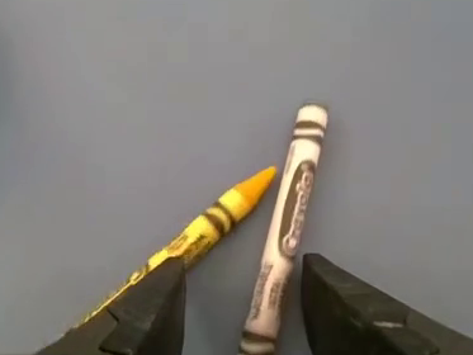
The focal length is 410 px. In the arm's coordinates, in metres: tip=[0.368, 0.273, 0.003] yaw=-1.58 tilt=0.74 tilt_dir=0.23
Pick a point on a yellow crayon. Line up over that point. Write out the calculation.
Yellow crayon: pixel (209, 227)
Going straight down, the gripper lands at: (246, 279)
Error right in the picture ~ -0.008 m
Error up in the picture ~ 0.014 m
Picture right, in the arm's axes = (cos(yaw), sin(yaw)) = (cos(-1.58), sin(-1.58)) = (-0.009, -1.000)
Picture up, in the arm's axes = (-sin(yaw), cos(yaw)) = (1.000, -0.009)
Move = error right * picture right + error up * picture up = -0.008 * (-0.009, -1.000) + 0.014 * (1.000, -0.009) = (0.014, 0.008) m
Target = tip + move = (0.368, 0.273) + (0.014, 0.008) = (0.382, 0.281) m
Distance to move = sqrt(0.014**2 + 0.008**2) = 0.016 m
Lined up already (within 0.02 m)? 0.016 < 0.02, so yes
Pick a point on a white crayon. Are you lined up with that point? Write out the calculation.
White crayon: pixel (256, 348)
Going straight down, the gripper lands at: (246, 279)
Error right in the picture ~ 0.003 m
Error up in the picture ~ -0.018 m
Picture right, in the arm's axes = (cos(yaw), sin(yaw)) = (cos(-1.58), sin(-1.58)) = (-0.009, -1.000)
Picture up, in the arm's axes = (-sin(yaw), cos(yaw)) = (1.000, -0.009)
Move = error right * picture right + error up * picture up = 0.003 * (-0.009, -1.000) + (-0.018) * (1.000, -0.009) = (-0.018, -0.003) m
Target = tip + move = (0.368, 0.273) + (-0.018, -0.003) = (0.350, 0.270) m
Distance to move = sqrt((-0.018)**2 + (-0.003)**2) = 0.018 m
Lined up (within 0.02 m)? 0.018 < 0.02, so yes
